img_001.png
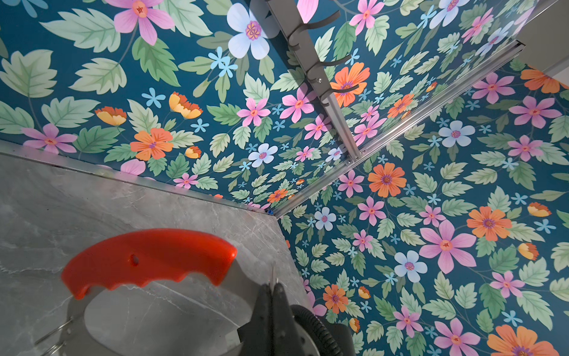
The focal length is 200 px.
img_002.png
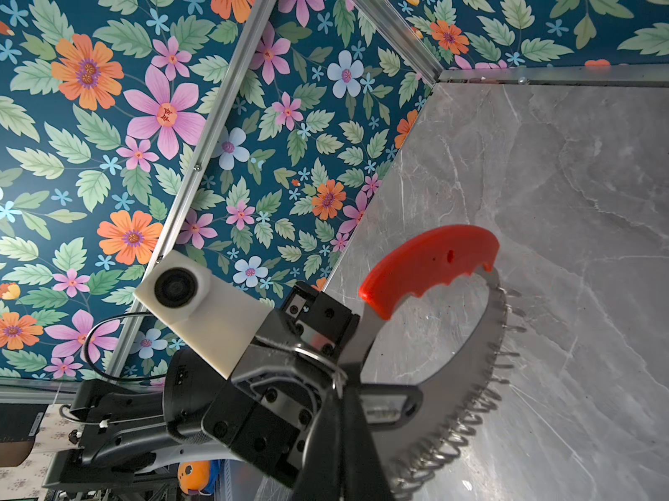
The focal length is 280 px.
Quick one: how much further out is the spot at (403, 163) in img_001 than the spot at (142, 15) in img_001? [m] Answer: 0.495 meters behind.
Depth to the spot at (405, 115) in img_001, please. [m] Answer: Somewhere near 0.738 meters.
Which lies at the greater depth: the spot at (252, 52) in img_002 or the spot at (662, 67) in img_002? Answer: The spot at (252, 52) in img_002, by depth.
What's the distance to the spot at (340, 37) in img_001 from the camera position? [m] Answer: Around 0.391 meters.
